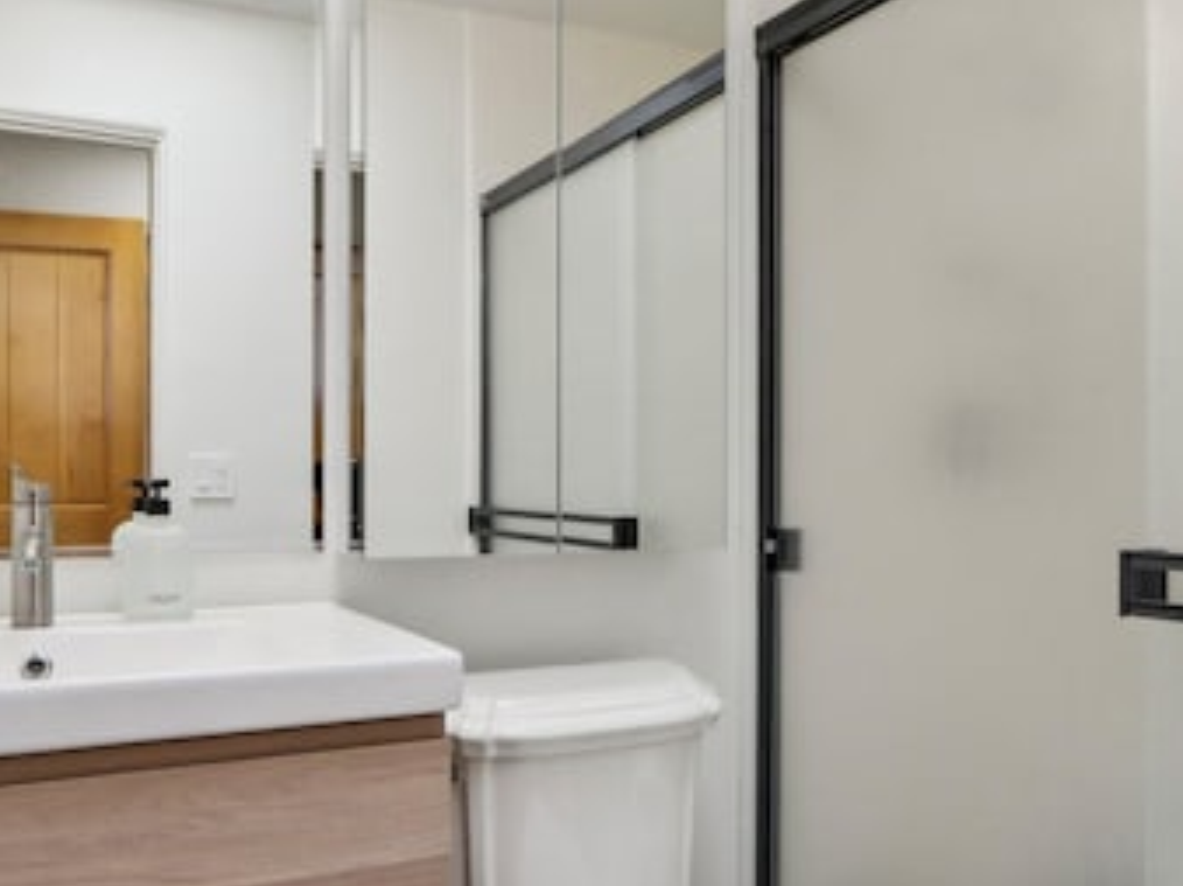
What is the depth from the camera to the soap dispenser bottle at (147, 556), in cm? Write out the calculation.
Edges: (147, 476), (154, 618)
Real size across the view ≈ 18.0 cm
Apparent size = √((154 - 147)² + (618 - 476)²) = 142 px
Focal length ≈ 1060 px
Depth = focal length · real size / apparent size = 1060 · 18.0 / 142 = 134.4 cm
